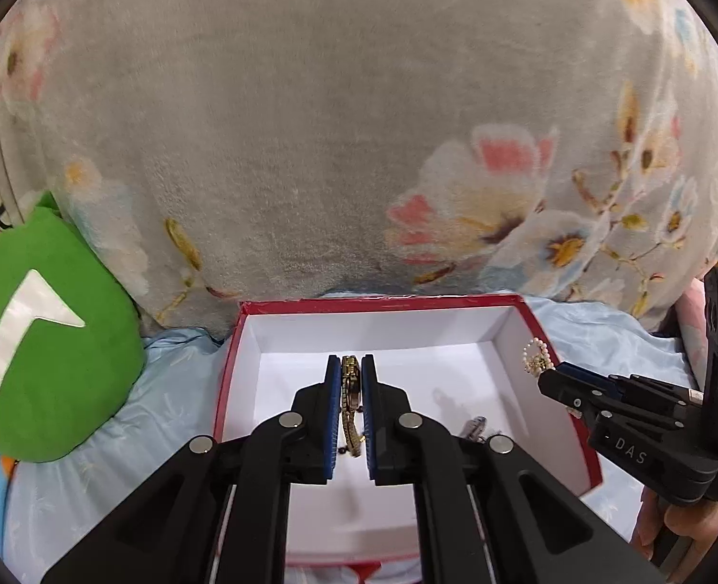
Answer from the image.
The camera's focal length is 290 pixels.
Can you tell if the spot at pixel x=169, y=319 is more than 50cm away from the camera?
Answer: no
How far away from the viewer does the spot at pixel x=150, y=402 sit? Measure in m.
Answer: 0.270m
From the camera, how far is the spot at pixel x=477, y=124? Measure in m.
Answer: 0.213m
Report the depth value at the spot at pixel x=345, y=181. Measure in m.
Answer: 0.255m
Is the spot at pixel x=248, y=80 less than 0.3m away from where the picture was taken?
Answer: yes
